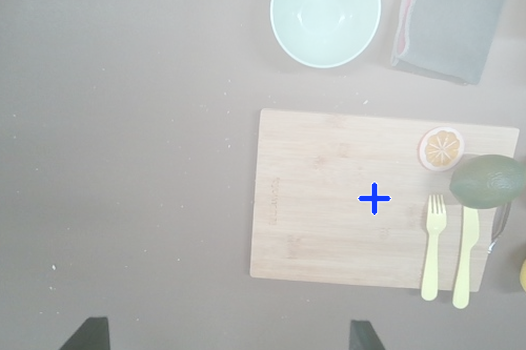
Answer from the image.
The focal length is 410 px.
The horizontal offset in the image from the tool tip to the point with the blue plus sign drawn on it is 16 centimetres right.
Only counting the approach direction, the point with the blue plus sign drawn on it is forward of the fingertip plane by 38 centimetres.
